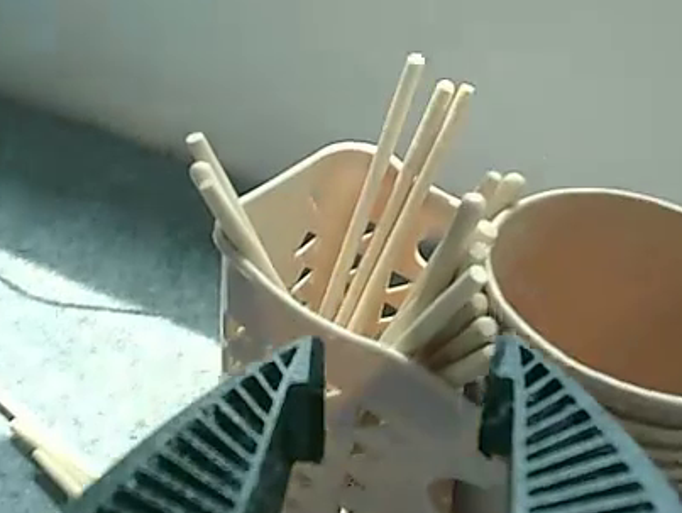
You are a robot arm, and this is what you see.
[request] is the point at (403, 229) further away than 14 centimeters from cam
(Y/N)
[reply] Y.
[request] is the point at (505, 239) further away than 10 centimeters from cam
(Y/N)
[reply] Y.
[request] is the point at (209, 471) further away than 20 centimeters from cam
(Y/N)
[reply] N.
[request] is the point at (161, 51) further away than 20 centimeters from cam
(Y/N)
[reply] Y.
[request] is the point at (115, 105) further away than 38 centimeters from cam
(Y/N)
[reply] Y.
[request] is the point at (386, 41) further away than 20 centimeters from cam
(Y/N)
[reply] Y.
